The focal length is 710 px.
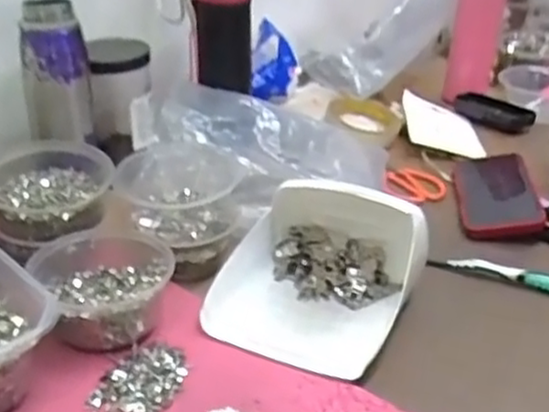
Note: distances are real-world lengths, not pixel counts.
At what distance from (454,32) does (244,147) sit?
0.618m

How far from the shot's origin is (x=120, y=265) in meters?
0.620

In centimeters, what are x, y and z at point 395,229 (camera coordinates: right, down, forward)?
(10.9, 2.2, 64.7)

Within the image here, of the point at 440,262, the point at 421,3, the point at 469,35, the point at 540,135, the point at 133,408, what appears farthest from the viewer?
the point at 469,35

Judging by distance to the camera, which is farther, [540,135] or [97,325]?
[540,135]

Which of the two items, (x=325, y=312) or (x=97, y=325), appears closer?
(x=97, y=325)

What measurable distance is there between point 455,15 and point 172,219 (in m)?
0.722

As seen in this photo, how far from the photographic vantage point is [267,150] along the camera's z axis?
767 mm

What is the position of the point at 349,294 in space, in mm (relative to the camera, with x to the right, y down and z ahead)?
(66, 78, 629)

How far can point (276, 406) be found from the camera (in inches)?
20.13

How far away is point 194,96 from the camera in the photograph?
2.673 feet

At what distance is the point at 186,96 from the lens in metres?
0.814

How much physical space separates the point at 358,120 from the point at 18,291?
544mm

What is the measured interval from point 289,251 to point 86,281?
0.190m

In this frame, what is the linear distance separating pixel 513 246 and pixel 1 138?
541 mm

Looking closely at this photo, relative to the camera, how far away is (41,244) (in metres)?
0.610

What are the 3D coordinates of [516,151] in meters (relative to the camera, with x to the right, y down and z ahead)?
(0.295, -0.066, 0.886)

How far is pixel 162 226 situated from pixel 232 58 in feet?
0.818

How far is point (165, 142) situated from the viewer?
727 mm

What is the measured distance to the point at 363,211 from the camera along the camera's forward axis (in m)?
0.643

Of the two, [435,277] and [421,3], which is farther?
[421,3]

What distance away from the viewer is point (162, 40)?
85.6cm

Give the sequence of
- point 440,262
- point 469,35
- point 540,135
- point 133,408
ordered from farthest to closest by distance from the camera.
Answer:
point 469,35
point 540,135
point 440,262
point 133,408
